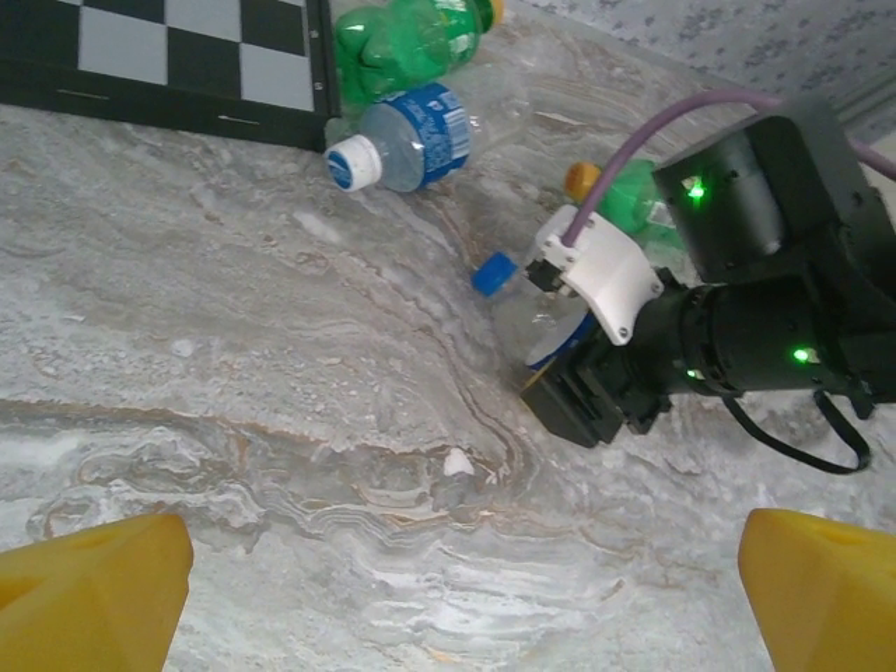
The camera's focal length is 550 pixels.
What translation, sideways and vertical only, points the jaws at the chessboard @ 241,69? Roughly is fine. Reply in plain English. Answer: It needs 5 inches to the left and 3 inches up.
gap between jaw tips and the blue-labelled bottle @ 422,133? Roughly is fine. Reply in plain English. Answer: I'd put it at 12 inches.
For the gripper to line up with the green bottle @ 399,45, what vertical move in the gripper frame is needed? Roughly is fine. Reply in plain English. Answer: Roughly 4 inches up.
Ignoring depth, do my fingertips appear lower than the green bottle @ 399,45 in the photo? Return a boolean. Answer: True.
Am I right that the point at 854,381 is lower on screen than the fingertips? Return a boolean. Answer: False.
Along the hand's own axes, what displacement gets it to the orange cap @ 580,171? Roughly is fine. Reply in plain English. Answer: It needs 4 inches to the right, 0 inches up and 15 inches forward.
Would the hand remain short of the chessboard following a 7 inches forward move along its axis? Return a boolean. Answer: True
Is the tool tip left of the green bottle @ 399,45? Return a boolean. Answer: False
